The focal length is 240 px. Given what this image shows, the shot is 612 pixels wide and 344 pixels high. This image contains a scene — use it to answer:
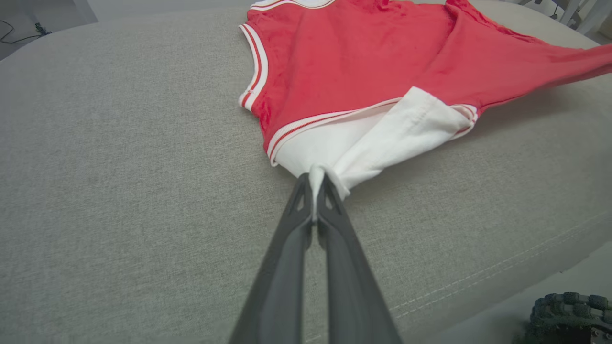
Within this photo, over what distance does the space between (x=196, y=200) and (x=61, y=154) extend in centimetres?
12.2

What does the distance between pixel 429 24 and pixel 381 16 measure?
70mm

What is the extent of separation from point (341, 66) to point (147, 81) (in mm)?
199

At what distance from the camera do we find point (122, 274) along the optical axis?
13.8 cm

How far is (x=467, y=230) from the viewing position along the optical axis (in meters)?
0.172

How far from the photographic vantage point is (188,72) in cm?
24.0

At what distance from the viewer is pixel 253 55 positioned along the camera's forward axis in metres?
0.265

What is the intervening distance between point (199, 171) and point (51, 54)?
0.279m

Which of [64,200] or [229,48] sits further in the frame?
[229,48]

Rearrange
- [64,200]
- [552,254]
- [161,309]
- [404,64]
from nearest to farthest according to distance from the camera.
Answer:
[161,309] < [64,200] < [552,254] < [404,64]

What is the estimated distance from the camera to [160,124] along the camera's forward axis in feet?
0.649

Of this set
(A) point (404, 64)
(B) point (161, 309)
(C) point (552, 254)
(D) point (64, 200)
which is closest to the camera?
(B) point (161, 309)

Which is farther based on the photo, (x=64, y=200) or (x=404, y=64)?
(x=404, y=64)

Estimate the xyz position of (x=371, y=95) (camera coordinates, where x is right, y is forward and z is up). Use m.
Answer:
(0.064, 0.225, 0.067)

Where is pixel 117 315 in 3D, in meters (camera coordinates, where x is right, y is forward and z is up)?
(-0.107, 0.128, -0.087)

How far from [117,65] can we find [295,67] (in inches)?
7.63

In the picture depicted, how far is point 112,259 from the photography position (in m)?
0.141

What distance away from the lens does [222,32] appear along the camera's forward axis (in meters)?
0.296

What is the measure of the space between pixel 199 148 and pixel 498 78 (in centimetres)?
32.1

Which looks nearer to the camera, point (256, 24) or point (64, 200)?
point (64, 200)

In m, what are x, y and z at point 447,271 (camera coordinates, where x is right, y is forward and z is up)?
(0.098, 0.158, -0.074)

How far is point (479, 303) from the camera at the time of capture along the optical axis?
0.520ft

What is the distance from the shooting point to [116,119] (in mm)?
199
